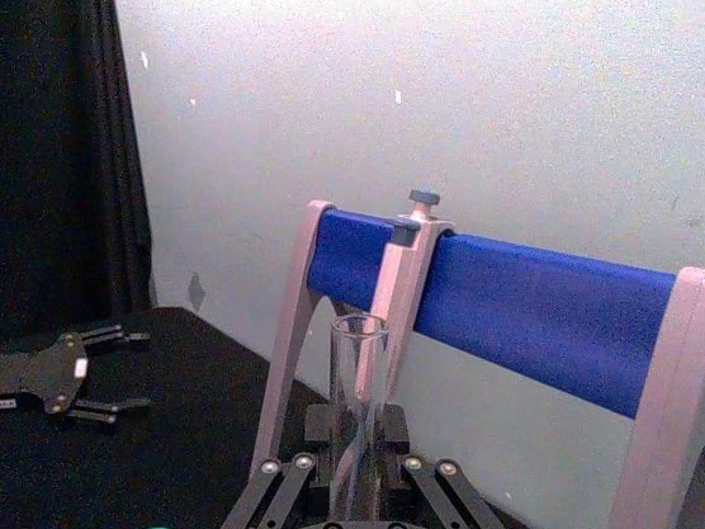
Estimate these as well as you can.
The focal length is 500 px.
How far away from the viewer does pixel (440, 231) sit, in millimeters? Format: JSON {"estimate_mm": 321}
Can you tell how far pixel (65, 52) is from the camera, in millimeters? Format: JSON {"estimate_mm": 913}
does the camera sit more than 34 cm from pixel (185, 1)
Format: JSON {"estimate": true}
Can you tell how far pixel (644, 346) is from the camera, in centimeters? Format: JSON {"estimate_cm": 23.3}
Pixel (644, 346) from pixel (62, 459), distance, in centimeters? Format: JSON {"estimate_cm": 54.2}
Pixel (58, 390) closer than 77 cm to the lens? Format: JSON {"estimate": true}
